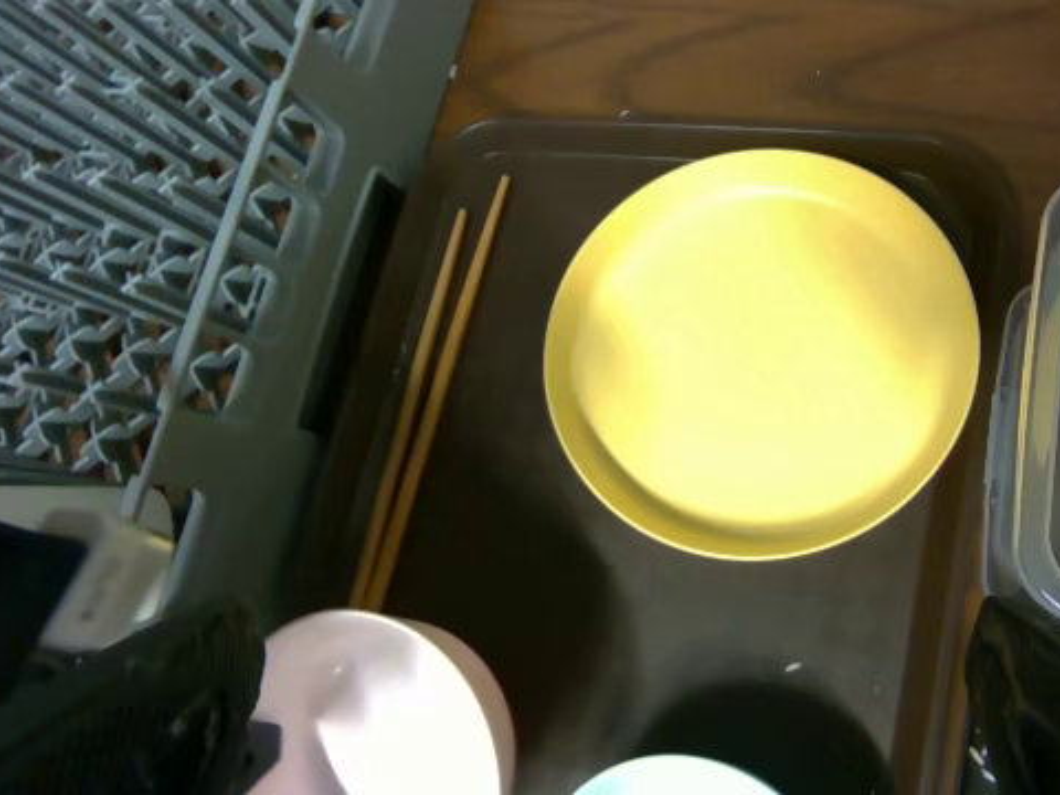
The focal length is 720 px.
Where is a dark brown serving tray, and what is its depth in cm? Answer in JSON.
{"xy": [767, 663], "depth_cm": 29.4}
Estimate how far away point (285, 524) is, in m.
0.367
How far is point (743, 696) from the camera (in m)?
0.294
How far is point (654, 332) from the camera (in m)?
0.342
